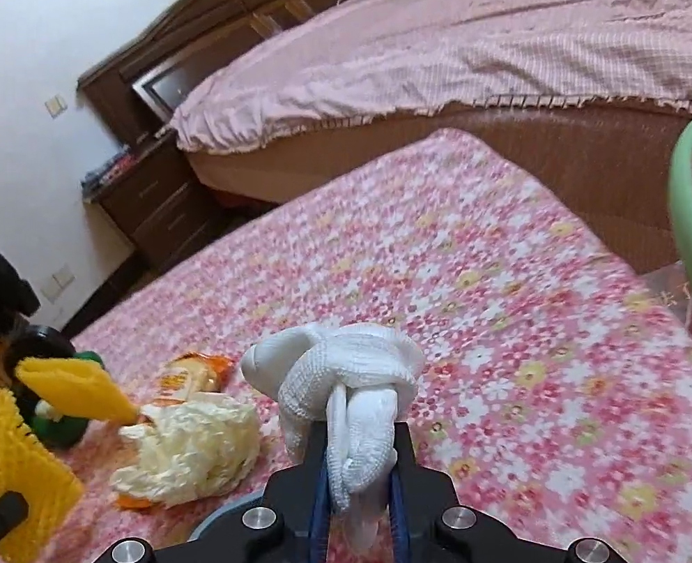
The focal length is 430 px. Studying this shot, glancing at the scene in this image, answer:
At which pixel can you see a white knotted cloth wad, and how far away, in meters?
(346,384), 0.115 meters

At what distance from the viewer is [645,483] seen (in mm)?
107

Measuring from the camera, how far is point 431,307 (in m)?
0.215

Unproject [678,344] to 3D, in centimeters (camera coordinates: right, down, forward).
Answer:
(13.4, 2.2, 13.5)

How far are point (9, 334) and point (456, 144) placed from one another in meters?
1.696

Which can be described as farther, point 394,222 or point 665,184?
point 665,184

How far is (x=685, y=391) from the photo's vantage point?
119 millimetres

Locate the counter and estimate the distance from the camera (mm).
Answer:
[513, 335], 180 mm

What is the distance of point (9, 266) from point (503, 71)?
159.4 cm

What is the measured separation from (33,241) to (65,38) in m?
0.962

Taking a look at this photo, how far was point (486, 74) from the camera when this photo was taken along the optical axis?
2.199ft

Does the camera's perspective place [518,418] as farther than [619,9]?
No

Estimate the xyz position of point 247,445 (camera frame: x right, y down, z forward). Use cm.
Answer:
(-4.4, 7.2, 17.9)

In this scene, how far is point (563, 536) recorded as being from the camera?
0.362ft

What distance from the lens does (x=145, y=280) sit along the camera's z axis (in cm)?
192.4

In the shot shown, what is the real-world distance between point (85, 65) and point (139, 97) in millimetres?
344

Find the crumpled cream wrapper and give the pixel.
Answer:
[196, 450]

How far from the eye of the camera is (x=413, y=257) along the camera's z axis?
0.251m

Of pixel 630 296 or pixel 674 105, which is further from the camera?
pixel 674 105

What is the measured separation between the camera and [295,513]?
0.078m
